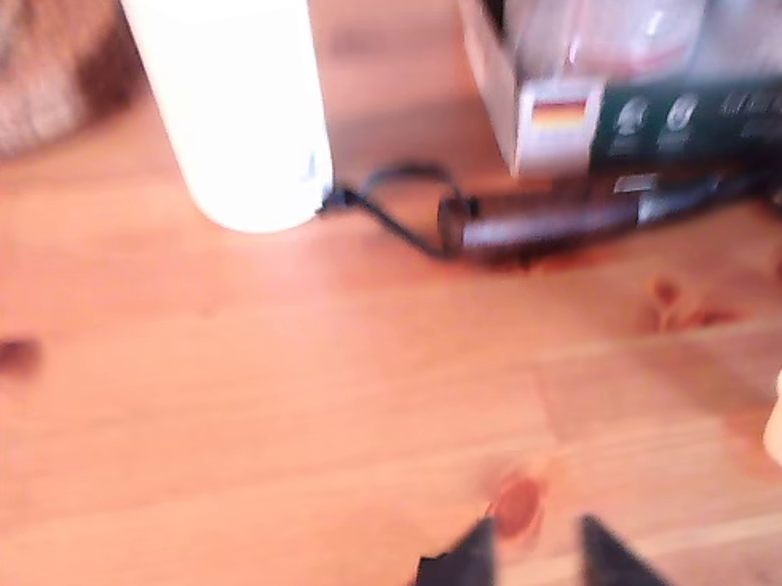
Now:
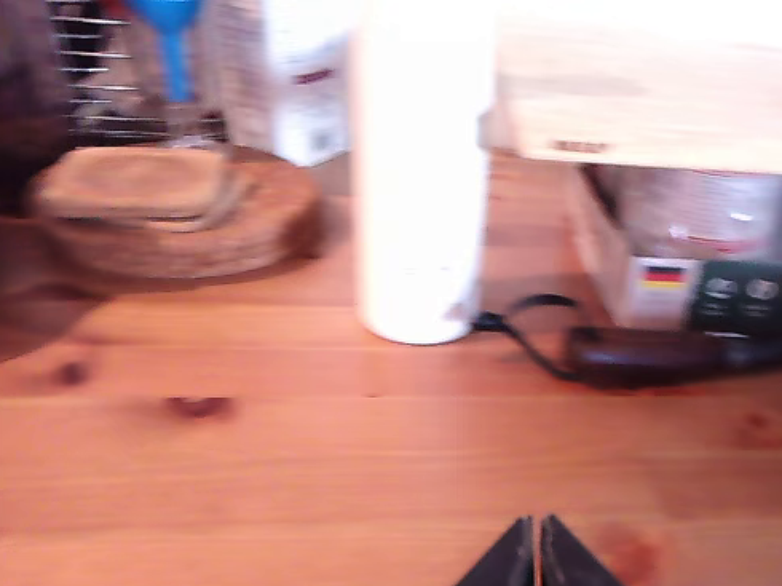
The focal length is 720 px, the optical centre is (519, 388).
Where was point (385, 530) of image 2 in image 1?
[228, 503]
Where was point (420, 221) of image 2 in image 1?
[219, 80]
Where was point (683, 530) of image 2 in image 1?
[574, 455]
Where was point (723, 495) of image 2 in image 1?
[621, 402]
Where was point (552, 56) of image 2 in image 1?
out of view
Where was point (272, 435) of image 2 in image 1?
[86, 385]
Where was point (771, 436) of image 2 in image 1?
[681, 313]
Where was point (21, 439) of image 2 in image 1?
out of view
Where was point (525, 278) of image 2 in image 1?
[397, 112]
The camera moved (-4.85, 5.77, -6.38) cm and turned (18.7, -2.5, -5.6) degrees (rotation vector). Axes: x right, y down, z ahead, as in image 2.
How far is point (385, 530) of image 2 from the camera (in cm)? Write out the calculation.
In image 1: (228, 503)
Lens distortion: small
Without the rotation = (228, 503) rotated by (-18.7, 2.5, 5.6) degrees = (212, 730)
Parallax in y = 730 − 530 = 200 px
Pixels from centre = 730 − 388 = 342 px
Depth = (focal length × move down − pixels from centre × move ahead) / parallax = (720 × 5.77 − 342 × (-6.38)) / 200 = (4154.4 − (-2181.96)) / 200 = 6336.36 / 200 = 31.7 cm
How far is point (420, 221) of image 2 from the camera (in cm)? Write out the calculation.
In image 1: (219, 80)
Lens distortion: small
Without the rotation = (219, 80) rotated by (-18.7, 2.5, 5.6) degrees = (296, 311)
Parallax in x = 296 − 420 = -124 px
Pixels from centre = 296 − 519 = -223 px
Depth = (focal length × move right − pixels from centre × move ahead) / parallax = (720 × (-4.85) − (-223) × (-6.38)) / (-124) = (-3492 − 1422.74) / (-124) = -4914.74 / (-124) = 39.6 cm
